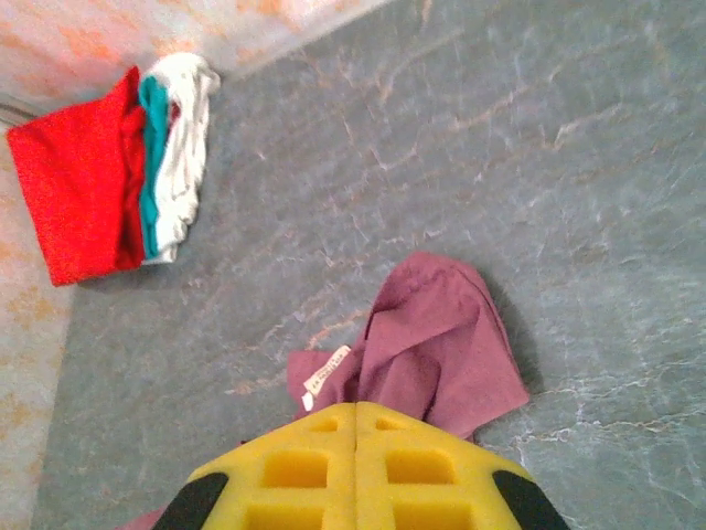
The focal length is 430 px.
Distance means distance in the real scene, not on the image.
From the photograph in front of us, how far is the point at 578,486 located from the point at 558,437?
0.02m

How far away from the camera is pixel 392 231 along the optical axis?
0.29 m

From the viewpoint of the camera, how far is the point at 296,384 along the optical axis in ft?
1.02

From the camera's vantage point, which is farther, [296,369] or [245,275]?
[245,275]

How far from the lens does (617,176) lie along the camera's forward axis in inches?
8.59

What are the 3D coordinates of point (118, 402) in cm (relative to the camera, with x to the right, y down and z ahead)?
(-26.0, 15.3, 46.5)

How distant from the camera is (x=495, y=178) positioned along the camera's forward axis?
25.8cm

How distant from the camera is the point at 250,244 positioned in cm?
38.3

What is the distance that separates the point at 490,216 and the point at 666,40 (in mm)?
123

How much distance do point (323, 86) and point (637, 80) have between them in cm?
23.4

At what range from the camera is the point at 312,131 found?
1.195 feet

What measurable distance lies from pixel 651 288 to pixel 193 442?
0.36 meters

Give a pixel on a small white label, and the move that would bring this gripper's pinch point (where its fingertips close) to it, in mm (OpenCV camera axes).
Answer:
[325, 375], offset (-21, 40, 190)

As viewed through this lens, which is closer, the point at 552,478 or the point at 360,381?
the point at 552,478

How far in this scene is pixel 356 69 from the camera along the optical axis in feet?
1.14

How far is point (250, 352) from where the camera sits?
354mm

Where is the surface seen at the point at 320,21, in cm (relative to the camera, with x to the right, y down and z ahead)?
(-3.4, -22.0, 39.4)

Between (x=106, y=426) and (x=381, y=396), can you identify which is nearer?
(x=381, y=396)
